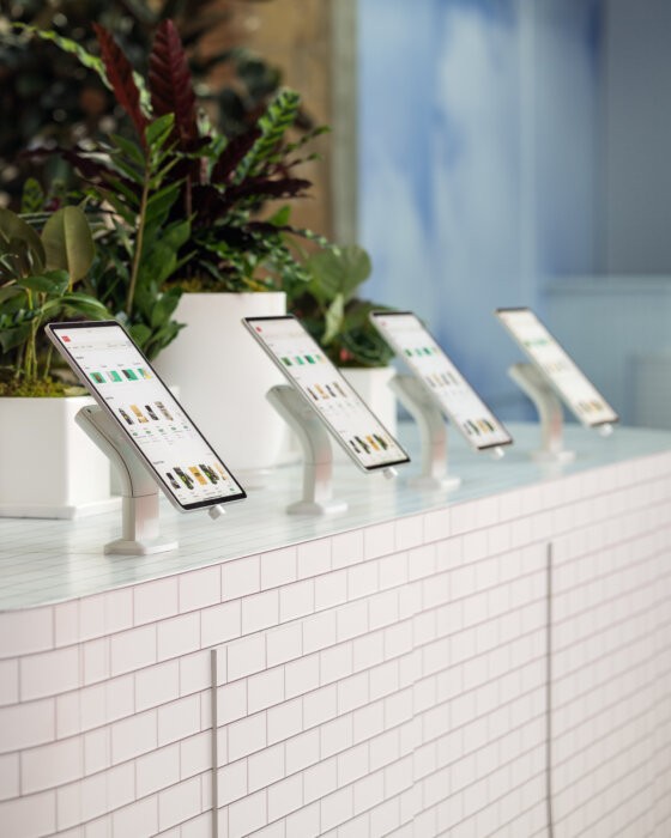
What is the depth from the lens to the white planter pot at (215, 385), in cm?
264.6
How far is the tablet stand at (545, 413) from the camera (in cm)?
302.9
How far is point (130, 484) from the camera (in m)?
1.90
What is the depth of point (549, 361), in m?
3.05
